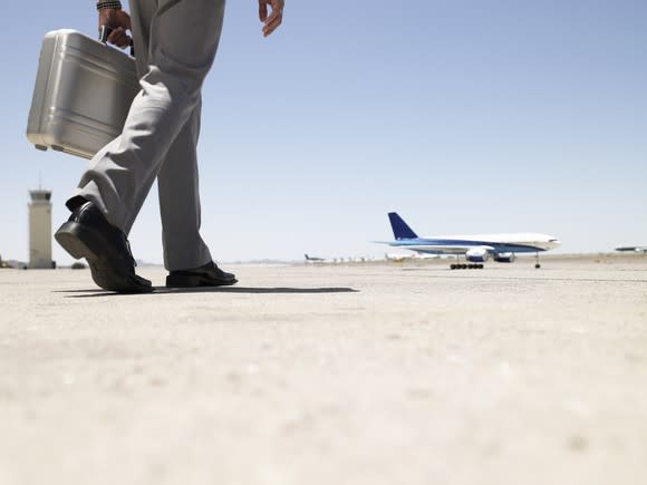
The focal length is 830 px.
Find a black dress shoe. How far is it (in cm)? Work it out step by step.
Location: (102, 250)
Edge pixels: (71, 214), (138, 292)
Size in pixels = sqrt((138 - 71)**2 + (292 - 214)**2) = 103 px
True size ~ 27.6 cm
Distance = focal length * true size / size in pixels = 830 * 27.6 / 103 = 222.4 cm
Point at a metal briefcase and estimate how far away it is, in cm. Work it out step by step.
Location: (79, 94)
Edge pixels: (65, 152), (94, 39)
Size in pixels = sqrt((94 - 65)**2 + (152 - 39)**2) = 117 px
True size ~ 34.5 cm
Distance = focal length * true size / size in pixels = 830 * 34.5 / 117 = 244.7 cm
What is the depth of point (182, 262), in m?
2.776
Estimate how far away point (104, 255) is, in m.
2.233
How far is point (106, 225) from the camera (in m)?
2.217
